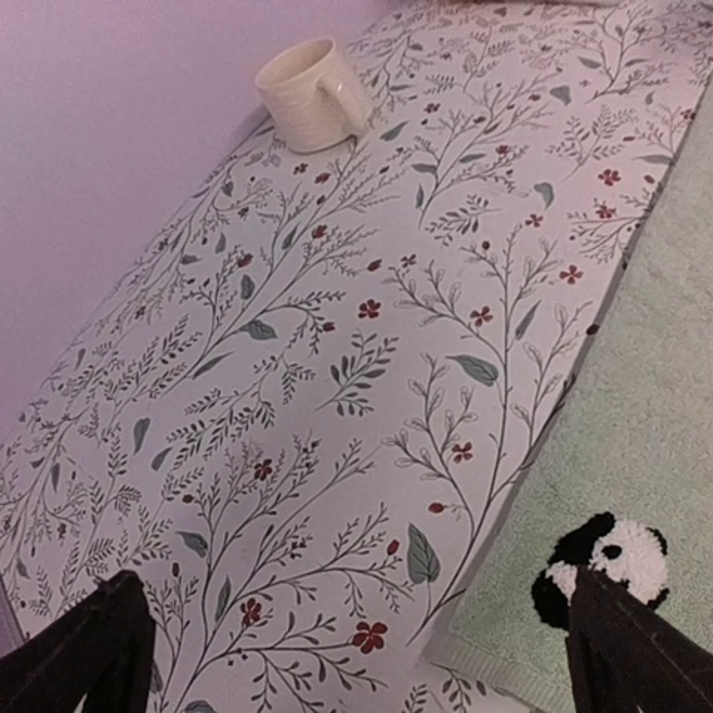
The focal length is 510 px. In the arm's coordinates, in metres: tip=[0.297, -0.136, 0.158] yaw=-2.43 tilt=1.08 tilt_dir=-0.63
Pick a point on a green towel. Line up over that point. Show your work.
Green towel: at (654, 486)
Where the gripper would land: (487, 624)
Offset right in the picture ≈ 0.088 m
Offset up in the picture ≈ 0.053 m
Picture right, in the arm's axes = (cos(yaw), sin(yaw)) = (cos(-2.43), sin(-2.43)) = (-0.757, -0.653)
Picture up, in the arm's axes = (-sin(yaw), cos(yaw)) = (0.653, -0.757)
Move = offset right × picture right + offset up × picture up = 0.088 × (-0.757, -0.653) + 0.053 × (0.653, -0.757) = (-0.032, -0.098) m
New position = tip + move = (0.297, -0.136) + (-0.032, -0.098) = (0.265, -0.234) m
Distance to move = √((-0.032)² + (-0.098)²) = 0.103 m
Lined up to begin with (within 0.02 m)? 0.103 ≥ 0.02, so no
